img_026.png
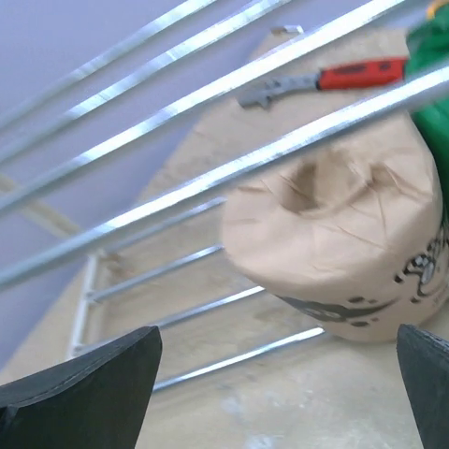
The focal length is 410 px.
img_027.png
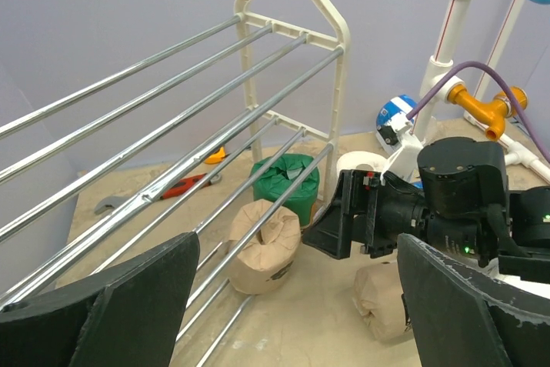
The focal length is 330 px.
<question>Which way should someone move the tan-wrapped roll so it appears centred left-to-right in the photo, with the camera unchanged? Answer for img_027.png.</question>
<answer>Left.</answer>
